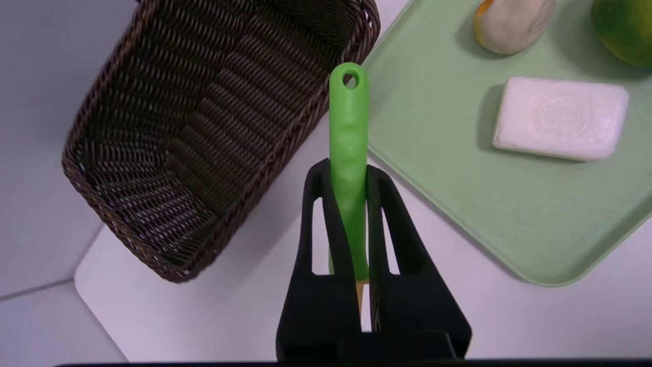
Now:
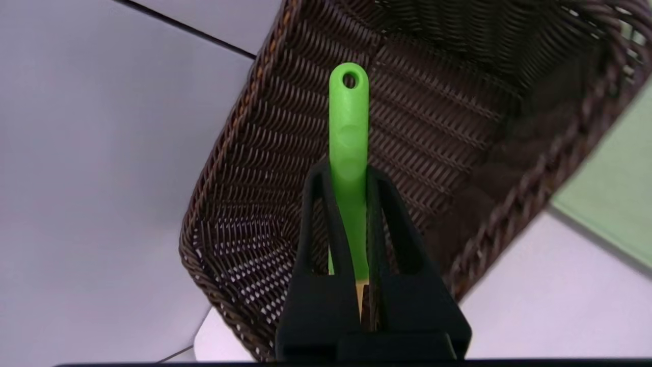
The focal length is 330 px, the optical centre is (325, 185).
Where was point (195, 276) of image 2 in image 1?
[77, 184]
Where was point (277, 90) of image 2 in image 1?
[159, 32]
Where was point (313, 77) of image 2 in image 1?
[192, 27]
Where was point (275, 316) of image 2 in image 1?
[149, 219]
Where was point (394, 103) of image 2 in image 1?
[260, 60]
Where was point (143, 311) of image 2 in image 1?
[20, 226]
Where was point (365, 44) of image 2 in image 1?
[240, 9]
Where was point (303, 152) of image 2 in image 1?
[186, 93]
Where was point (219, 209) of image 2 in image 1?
[104, 130]
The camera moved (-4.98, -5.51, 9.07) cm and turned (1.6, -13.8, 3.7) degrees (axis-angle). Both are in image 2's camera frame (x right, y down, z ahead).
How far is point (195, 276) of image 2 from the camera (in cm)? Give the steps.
Same point in image 1: (77, 184)
Lens distortion: small
Corrected for the turn = (77, 184) rotated by (-1.6, 13.8, -3.7) degrees = (185, 204)
Shift in y = 204 - 276 = -72 px
Pixels from centre = 204 - 185 = 19 px
Depth = (focal length * move down - pixels from centre * move ahead) / shift = (330 * (-5.51) - 19 * 9.07) / (-72) = (-1818.3 - 172.33) / (-72) = -1990.63 / (-72) = 27.6 cm
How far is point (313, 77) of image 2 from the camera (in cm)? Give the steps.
Same point in image 1: (192, 27)
Lens distortion: small
Corrected for the turn = (192, 27) rotated by (-1.6, 13.8, -3.7) degrees = (270, 54)
Shift in x = 270 - 313 = -43 px
Pixels from centre = 270 - 325 = -55 px
Depth = (focal length * move right - pixels from centre * move ahead) / shift = (330 * (-4.98) - (-55) * 9.07) / (-43) = (-1643.4 - (-498.85)) / (-43) = -1144.55 / (-43) = 26.6 cm
